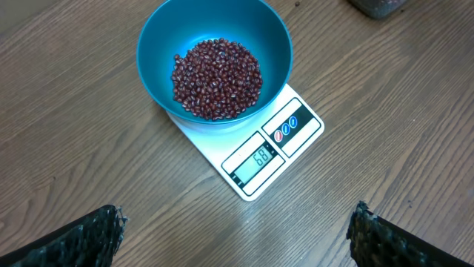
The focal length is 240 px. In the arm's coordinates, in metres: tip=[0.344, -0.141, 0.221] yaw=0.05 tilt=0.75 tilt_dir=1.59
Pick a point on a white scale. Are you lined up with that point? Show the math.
White scale: at (250, 147)
Spot straight below the gripper: (232, 210)
Offset right in the image ≈ 0.023 m
Offset up in the image ≈ 0.078 m
Image right, in the arm's axes = (cos(yaw), sin(yaw)) = (cos(0.05), sin(0.05)) = (0.999, 0.050)
Image up, in the arm's axes = (-sin(yaw), cos(yaw)) = (-0.050, 0.999)
Move = offset right × image right + offset up × image up = 0.023 × (0.999, 0.050) + 0.078 × (-0.050, 0.999) = (0.019, 0.079) m
Target = tip + move = (0.344, -0.141) + (0.019, 0.079) = (0.363, -0.062) m
Distance to move = √(0.019² + 0.079²) = 0.081 m
Lined up (within 0.02 m)? 0.081 ≥ 0.02, so no
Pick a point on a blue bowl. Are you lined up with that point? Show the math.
Blue bowl: at (188, 21)
Spot straight below the gripper: (232, 210)
Offset right in the image ≈ -0.059 m
Offset up in the image ≈ 0.226 m
Image right, in the arm's axes = (cos(yaw), sin(yaw)) = (cos(0.05), sin(0.05)) = (0.999, 0.050)
Image up, in the arm's axes = (-sin(yaw), cos(yaw)) = (-0.050, 0.999)
Move = offset right × image right + offset up × image up = -0.059 × (0.999, 0.050) + 0.226 × (-0.050, 0.999) = (-0.070, 0.223) m
Target = tip + move = (0.344, -0.141) + (-0.070, 0.223) = (0.274, 0.082) m
Distance to move = √((-0.070)² + 0.223²) = 0.234 m
Lined up (within 0.02 m)? 0.234 ≥ 0.02, so no
